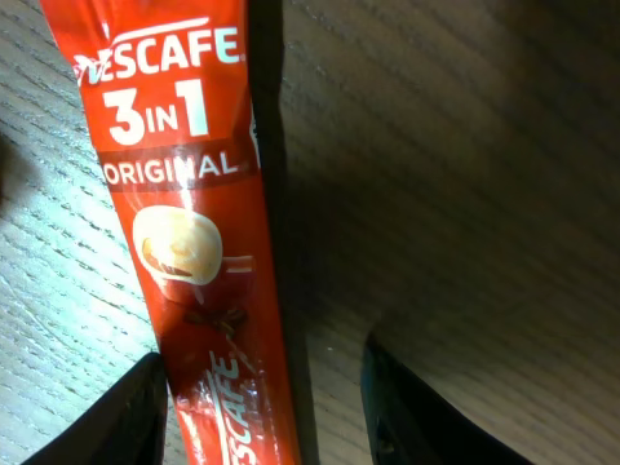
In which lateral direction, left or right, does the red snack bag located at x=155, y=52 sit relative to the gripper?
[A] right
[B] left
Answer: [B]
